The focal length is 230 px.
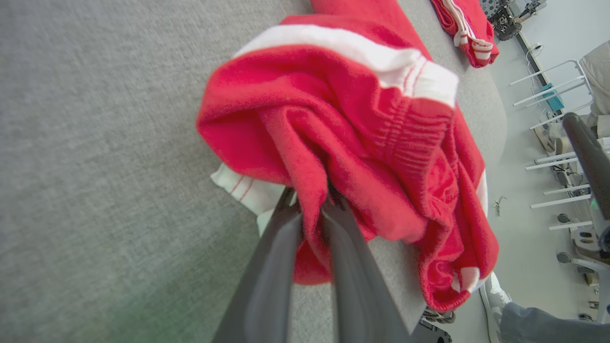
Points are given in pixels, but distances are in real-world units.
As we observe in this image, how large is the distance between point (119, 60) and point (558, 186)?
2.759m

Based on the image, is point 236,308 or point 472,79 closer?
point 236,308

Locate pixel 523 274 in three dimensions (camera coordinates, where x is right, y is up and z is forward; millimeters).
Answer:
(1032, -523, 1045)

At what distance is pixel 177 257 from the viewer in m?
0.088

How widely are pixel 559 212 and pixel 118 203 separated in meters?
2.515

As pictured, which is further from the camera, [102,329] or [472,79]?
[472,79]

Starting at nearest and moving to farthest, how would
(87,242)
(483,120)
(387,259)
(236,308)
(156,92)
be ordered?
(236,308), (87,242), (156,92), (387,259), (483,120)

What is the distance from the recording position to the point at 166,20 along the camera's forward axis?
107mm

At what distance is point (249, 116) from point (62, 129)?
6.5 centimetres

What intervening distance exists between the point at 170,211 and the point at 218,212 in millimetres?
18

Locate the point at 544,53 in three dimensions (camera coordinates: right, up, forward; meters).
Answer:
(2.665, 1.235, 2.422)

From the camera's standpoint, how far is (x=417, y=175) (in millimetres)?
88

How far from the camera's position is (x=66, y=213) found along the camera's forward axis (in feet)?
0.241

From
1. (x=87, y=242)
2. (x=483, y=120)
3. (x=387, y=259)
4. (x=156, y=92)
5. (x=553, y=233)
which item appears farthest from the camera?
(x=553, y=233)

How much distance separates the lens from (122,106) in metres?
0.089

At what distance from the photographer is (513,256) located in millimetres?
1036

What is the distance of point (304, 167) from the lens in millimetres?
84

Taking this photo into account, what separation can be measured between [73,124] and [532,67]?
381.7 centimetres

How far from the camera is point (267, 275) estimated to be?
0.200 feet

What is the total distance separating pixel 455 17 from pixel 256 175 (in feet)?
1.216

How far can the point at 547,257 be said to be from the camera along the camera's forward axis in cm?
127.7

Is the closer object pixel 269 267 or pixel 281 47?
pixel 269 267

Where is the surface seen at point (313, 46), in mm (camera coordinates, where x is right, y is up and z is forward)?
(3, 42, 82)
